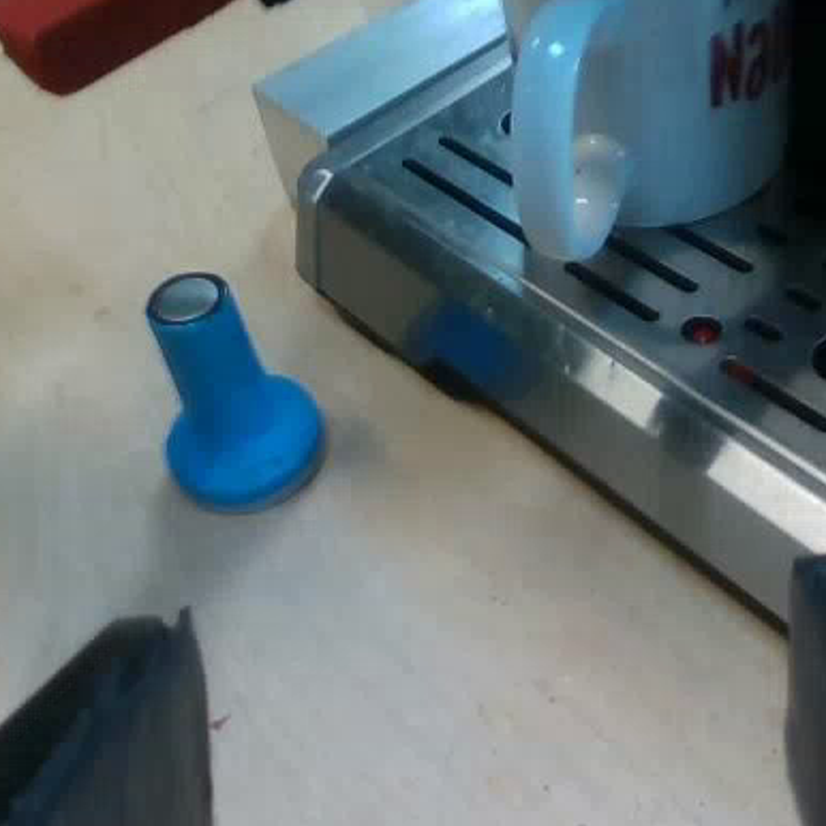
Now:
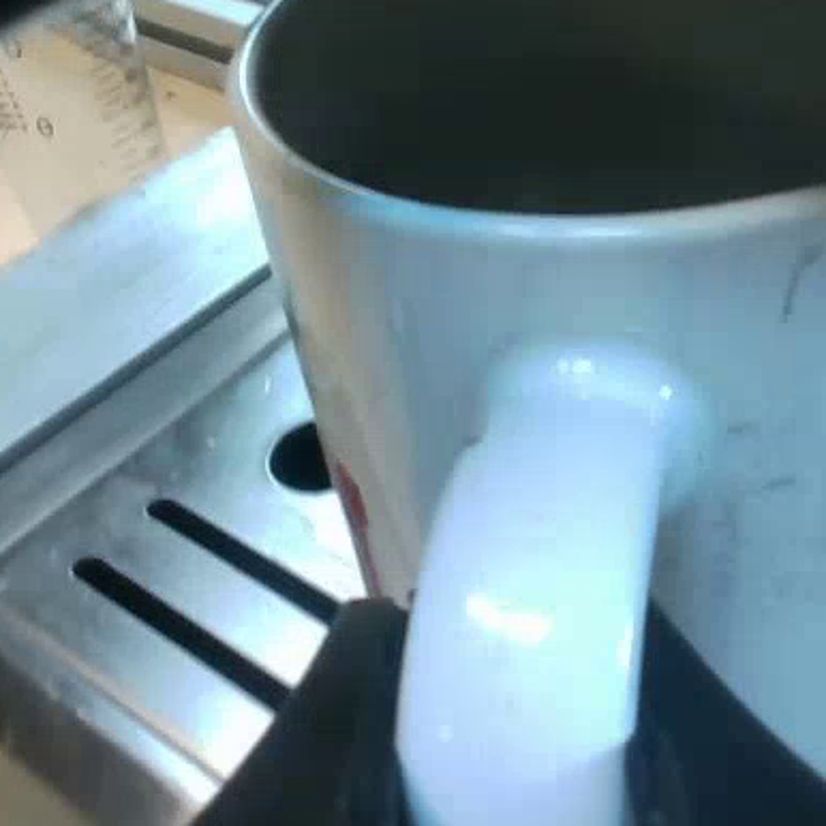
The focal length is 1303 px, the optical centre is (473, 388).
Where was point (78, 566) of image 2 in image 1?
[404, 162]
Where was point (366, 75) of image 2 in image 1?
out of view
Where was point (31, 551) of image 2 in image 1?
[380, 155]
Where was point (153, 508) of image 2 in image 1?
[441, 140]
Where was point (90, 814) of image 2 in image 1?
[407, 259]
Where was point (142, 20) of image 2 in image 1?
out of view
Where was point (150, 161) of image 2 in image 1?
out of view
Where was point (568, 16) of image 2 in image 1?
out of view
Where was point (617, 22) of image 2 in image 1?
out of view
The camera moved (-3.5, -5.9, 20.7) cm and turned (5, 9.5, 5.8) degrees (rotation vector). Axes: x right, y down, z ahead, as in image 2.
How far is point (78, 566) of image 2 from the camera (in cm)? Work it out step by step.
Same point in image 1: (404, 162)
Lens distortion: small
Without the rotation = (404, 162) rotated by (-5, -9.5, -5.8) degrees = (168, 293)
Parallax in y = 293 - 566 = -273 px
Pixels from centre = 293 - 388 = -95 px
Depth = (focal length * move down - pixels from centre * move ahead) / parallax = (1303 * (-5.9) - (-95) * 20.7) / (-273) = (-7687.7 - (-1966.5)) / (-273) = -5721.2 / (-273) = 21.0 cm
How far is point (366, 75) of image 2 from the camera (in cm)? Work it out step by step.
Same point in image 1: out of view, so can't triangulate
Estimated depth: about 15.7 cm
